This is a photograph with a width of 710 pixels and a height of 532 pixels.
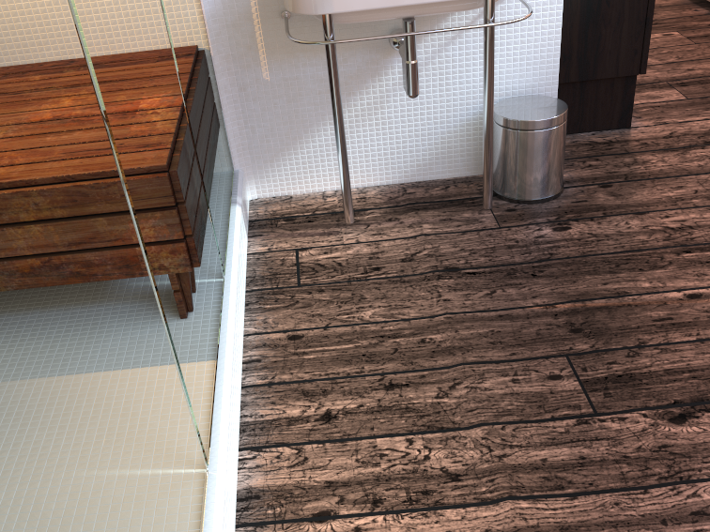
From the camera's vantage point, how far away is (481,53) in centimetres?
255

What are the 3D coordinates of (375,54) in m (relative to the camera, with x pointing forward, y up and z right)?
(2.52, 0.64, 0.06)

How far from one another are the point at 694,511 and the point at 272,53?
168 centimetres

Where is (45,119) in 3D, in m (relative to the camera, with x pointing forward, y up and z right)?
(0.84, 0.15, -0.32)

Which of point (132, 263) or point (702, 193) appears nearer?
point (132, 263)

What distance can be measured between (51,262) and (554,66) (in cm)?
210

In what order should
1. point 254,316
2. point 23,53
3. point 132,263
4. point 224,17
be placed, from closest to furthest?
1. point 23,53
2. point 132,263
3. point 254,316
4. point 224,17

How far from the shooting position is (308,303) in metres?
2.21

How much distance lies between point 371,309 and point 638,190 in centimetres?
100

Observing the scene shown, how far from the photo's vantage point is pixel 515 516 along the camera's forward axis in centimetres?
157

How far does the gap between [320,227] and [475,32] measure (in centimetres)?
75

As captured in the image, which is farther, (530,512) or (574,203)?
(574,203)

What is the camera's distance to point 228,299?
2.02 metres

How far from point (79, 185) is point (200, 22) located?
1.48 meters

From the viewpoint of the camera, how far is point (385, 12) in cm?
218

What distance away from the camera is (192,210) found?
1.72 meters

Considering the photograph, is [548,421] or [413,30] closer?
[548,421]

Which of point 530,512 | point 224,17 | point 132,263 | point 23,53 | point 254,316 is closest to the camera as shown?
point 23,53

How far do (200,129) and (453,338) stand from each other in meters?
0.80

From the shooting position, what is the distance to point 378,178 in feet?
9.08

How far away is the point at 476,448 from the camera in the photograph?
5.63 feet

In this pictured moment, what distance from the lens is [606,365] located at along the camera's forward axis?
6.26 ft

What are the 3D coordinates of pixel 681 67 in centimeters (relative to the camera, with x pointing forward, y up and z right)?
(353, 83, 135)
